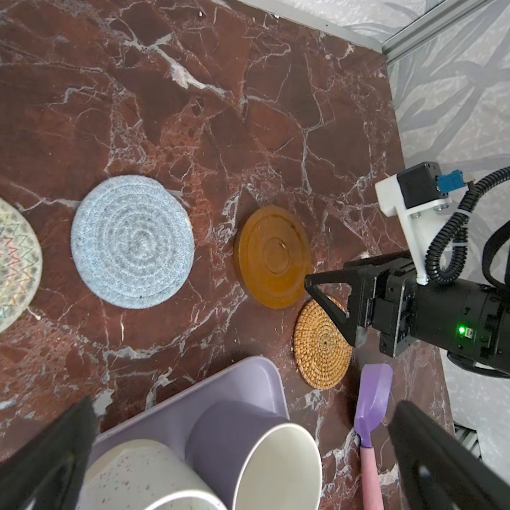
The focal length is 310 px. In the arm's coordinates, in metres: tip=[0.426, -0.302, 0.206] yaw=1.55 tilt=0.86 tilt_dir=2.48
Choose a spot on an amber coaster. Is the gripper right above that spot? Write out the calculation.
Amber coaster: pixel (272, 247)
Going straight down, the gripper lands at: (102, 352)
Offset right in the image ≈ 0.171 m
Offset up in the image ≈ 0.095 m
Image right, in the arm's axes = (cos(yaw), sin(yaw)) = (cos(1.55), sin(1.55)) = (0.021, 1.000)
Image up, in the arm's axes = (-sin(yaw), cos(yaw)) = (-1.000, 0.021)
Move = offset right · image right + offset up · image up = 0.171 · (0.021, 1.000) + 0.095 · (-1.000, 0.021) = (-0.091, 0.173) m
Goal = tip + move = (0.426, -0.302) + (-0.091, 0.173) = (0.335, -0.129) m
Distance to move = √((-0.091)² + 0.173²) = 0.195 m
Lined up (within 0.02 m)? 0.195 ≥ 0.02, so no
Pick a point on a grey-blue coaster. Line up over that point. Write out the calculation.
Grey-blue coaster: pixel (131, 243)
Going straight down, the gripper lands at: (102, 352)
Offset right in the image ≈ 0.016 m
Offset up in the image ≈ 0.083 m
Image right, in the arm's axes = (cos(yaw), sin(yaw)) = (cos(1.55), sin(1.55)) = (0.021, 1.000)
Image up, in the arm's axes = (-sin(yaw), cos(yaw)) = (-1.000, 0.021)
Move = offset right · image right + offset up · image up = 0.016 · (0.021, 1.000) + 0.083 · (-1.000, 0.021) = (-0.083, 0.018) m
Goal = tip + move = (0.426, -0.302) + (-0.083, 0.018) = (0.343, -0.284) m
Distance to move = √((-0.083)² + 0.018²) = 0.085 m
Lined up already (within 0.02 m)? 0.085 ≥ 0.02, so no
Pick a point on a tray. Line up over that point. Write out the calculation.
Tray: pixel (248, 383)
Going straight down, the gripper lands at: (102, 352)
Offset right in the image ≈ 0.143 m
Offset up in the image ≈ -0.039 m
Image right, in the arm's axes = (cos(yaw), sin(yaw)) = (cos(1.55), sin(1.55)) = (0.021, 1.000)
Image up, in the arm's axes = (-sin(yaw), cos(yaw)) = (-1.000, 0.021)
Move = offset right · image right + offset up · image up = 0.143 · (0.021, 1.000) + (-0.039) · (-1.000, 0.021) = (0.042, 0.142) m
Goal = tip + move = (0.426, -0.302) + (0.042, 0.142) = (0.468, -0.160) m
Distance to move = √(0.042² + 0.142²) = 0.148 m
Lined up already (within 0.02 m)? 0.148 ≥ 0.02, so no
